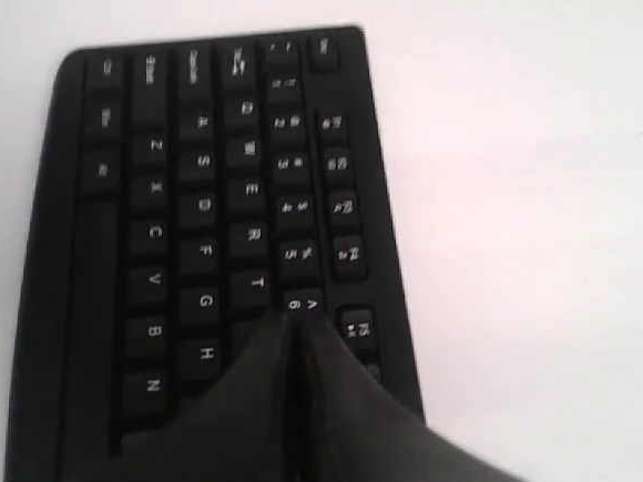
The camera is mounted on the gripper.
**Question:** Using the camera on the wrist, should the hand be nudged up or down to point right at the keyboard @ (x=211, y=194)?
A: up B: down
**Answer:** A

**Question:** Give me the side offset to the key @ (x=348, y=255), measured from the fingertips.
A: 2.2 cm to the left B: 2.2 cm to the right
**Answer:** B

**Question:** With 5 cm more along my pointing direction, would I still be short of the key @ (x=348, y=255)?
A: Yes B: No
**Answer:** A

